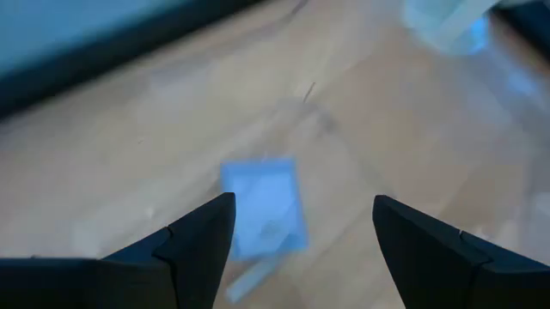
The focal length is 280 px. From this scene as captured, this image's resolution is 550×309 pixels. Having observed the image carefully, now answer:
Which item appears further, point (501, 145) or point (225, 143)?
point (501, 145)

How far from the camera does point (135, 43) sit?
20.1 centimetres

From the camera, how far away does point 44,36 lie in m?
0.20

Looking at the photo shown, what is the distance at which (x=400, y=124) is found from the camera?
247 mm

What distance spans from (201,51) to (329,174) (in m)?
0.14

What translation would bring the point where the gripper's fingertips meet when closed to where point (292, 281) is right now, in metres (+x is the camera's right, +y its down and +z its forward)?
(0.000, 0.061, 0.068)

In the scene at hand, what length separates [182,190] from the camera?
0.18 metres

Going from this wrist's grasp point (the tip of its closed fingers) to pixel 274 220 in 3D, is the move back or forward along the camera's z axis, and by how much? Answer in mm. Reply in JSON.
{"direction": "forward", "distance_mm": 78}

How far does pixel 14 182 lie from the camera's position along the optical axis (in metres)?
0.16

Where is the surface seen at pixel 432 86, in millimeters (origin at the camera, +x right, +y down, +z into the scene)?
(154, -70, 274)

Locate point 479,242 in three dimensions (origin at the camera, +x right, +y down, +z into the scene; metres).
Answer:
(0.050, 0.021, 0.067)

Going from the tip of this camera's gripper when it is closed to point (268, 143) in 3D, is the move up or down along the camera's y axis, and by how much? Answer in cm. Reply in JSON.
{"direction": "up", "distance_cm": 2.9}

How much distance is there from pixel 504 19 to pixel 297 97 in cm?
31.3

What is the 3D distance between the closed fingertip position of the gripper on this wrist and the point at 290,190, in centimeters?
8.9

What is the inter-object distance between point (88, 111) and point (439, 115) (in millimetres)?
291

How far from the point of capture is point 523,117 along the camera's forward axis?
0.29m

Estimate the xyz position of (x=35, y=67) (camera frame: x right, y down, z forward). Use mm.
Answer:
(-157, -58, 179)

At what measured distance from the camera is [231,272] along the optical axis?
0.17 metres

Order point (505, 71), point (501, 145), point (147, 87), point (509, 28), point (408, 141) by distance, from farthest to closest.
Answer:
1. point (509, 28)
2. point (505, 71)
3. point (501, 145)
4. point (408, 141)
5. point (147, 87)

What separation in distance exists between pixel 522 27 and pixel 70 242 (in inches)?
19.64

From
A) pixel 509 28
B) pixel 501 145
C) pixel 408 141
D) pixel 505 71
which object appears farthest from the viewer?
pixel 509 28

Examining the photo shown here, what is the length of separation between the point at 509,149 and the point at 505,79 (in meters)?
0.09

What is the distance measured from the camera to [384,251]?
0.10 m

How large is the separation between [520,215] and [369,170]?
147 millimetres

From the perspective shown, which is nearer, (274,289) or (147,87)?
(274,289)

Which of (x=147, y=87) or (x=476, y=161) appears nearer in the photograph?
(x=147, y=87)

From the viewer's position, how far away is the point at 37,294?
0.04 meters
